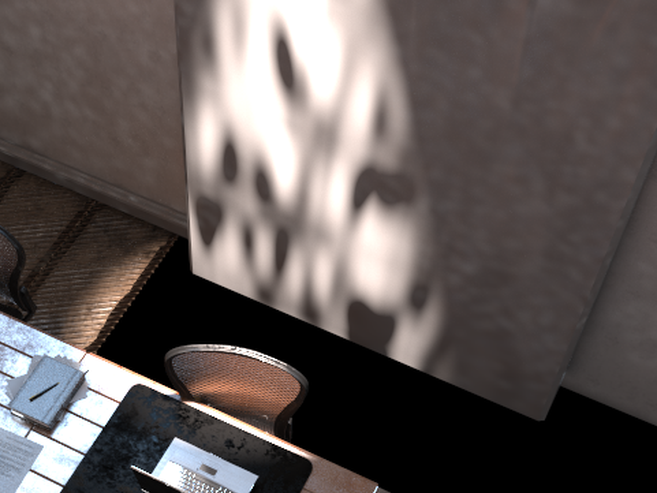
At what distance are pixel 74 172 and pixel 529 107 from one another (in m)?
3.02

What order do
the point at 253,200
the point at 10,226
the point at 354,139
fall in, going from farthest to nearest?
the point at 10,226 > the point at 253,200 > the point at 354,139

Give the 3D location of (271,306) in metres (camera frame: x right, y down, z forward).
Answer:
(-0.29, 0.30, 6.06)

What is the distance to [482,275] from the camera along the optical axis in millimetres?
5161

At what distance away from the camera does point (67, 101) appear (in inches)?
243

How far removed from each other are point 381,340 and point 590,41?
2166mm

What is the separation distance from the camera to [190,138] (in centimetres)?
538

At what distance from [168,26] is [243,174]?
0.73 meters

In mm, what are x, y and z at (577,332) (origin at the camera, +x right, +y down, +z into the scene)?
(1040, 365, 5169)

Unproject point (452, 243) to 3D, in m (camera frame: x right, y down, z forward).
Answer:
(0.51, -0.01, 5.10)

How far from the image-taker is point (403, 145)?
481cm

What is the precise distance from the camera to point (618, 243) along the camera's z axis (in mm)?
4893

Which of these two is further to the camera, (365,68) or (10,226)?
(10,226)

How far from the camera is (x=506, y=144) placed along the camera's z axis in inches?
180

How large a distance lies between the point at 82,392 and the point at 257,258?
1209 mm

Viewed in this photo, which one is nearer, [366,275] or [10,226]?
[366,275]

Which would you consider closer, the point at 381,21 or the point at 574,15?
the point at 574,15

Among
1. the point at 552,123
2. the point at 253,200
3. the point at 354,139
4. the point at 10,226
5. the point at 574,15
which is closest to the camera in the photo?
the point at 574,15

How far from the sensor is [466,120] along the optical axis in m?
4.57

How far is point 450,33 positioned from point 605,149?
2.24 ft

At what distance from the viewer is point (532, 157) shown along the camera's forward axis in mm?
4558

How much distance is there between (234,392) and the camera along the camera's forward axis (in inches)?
196

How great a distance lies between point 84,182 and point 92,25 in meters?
1.14
